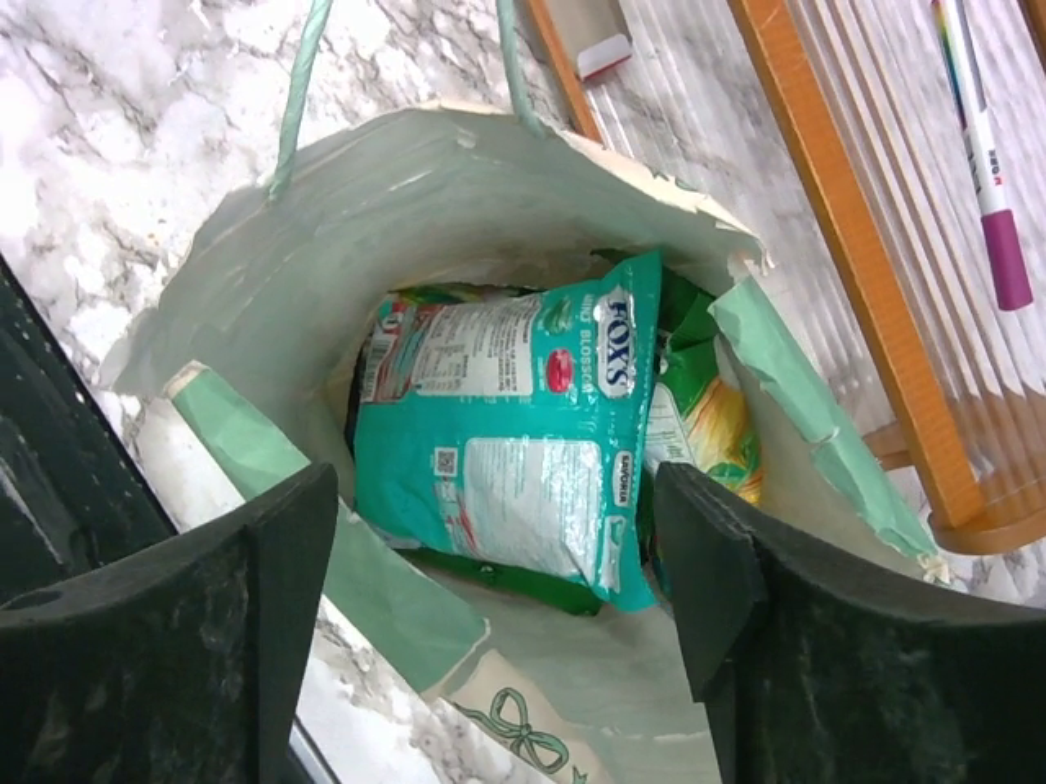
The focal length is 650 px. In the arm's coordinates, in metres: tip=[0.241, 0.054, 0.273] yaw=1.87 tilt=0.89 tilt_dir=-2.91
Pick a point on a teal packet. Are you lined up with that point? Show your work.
Teal packet: pixel (507, 407)
Where the gripper would land if lowered straight down: (479, 442)
Offset right in the picture ≈ 0.012 m
Offset up in the picture ≈ 0.014 m
Picture right, in the arm's axes = (cos(yaw), sin(yaw)) = (cos(1.87), sin(1.87)) = (-0.295, 0.956)
Picture up, in the arm's axes = (-sin(yaw), cos(yaw)) = (-0.956, -0.295)
Move = offset right * picture right + offset up * picture up = 0.012 * (-0.295, 0.956) + 0.014 * (-0.956, -0.295) = (-0.017, 0.007) m
New position = tip + move = (0.241, 0.054) + (-0.017, 0.007) = (0.224, 0.061) m
Distance to move = sqrt((-0.017)^2 + 0.007^2) = 0.018 m
Lined up (within 0.02 m)? 0.018 < 0.02, so yes
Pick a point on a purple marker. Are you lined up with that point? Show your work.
Purple marker: pixel (953, 28)
Where the gripper would land if lowered straight down: (479, 442)
Offset right in the picture ≈ 0.195 m
Offset up in the picture ≈ 0.170 m
Picture right, in the arm's axes = (cos(yaw), sin(yaw)) = (cos(1.87), sin(1.87)) = (-0.295, 0.956)
Picture up, in the arm's axes = (-sin(yaw), cos(yaw)) = (-0.956, -0.295)
Move = offset right * picture right + offset up * picture up = 0.195 * (-0.295, 0.956) + 0.170 * (-0.956, -0.295) = (-0.220, 0.136) m
New position = tip + move = (0.241, 0.054) + (-0.220, 0.136) = (0.021, 0.190) m
Distance to move = sqrt((-0.220)^2 + 0.136^2) = 0.259 m
Lined up (within 0.02 m)? 0.259 >= 0.02, so no
